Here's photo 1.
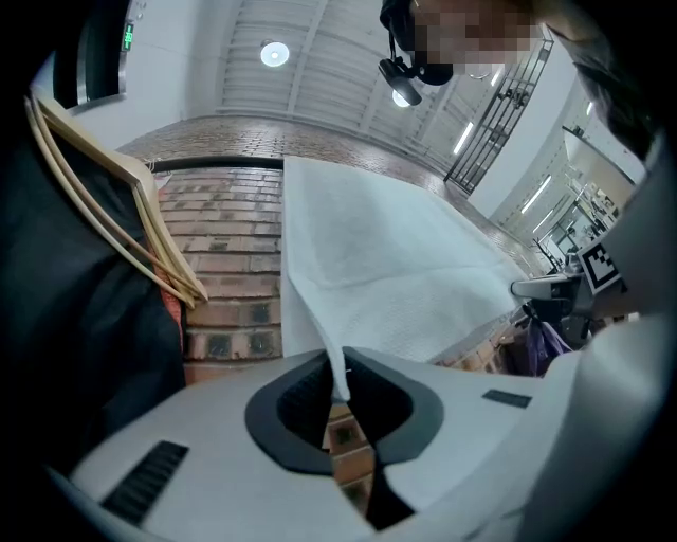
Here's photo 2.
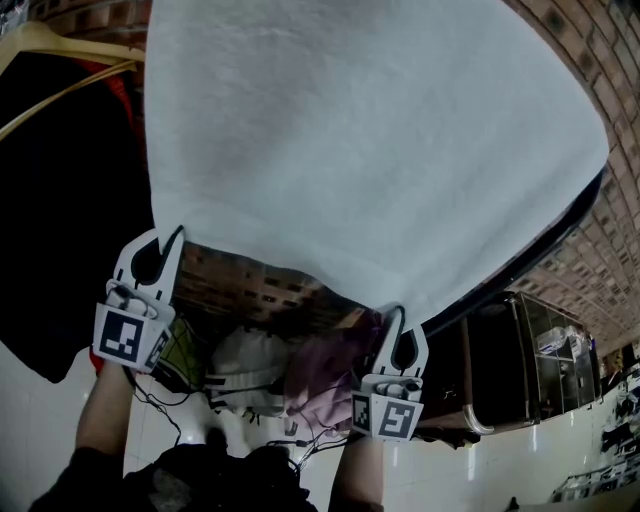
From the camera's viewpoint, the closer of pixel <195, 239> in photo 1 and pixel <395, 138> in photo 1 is pixel <195, 239> in photo 1.
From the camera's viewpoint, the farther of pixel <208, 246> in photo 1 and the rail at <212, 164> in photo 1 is pixel <208, 246> in photo 1.
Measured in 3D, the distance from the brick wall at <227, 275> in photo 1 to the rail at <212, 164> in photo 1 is 0.236 meters.
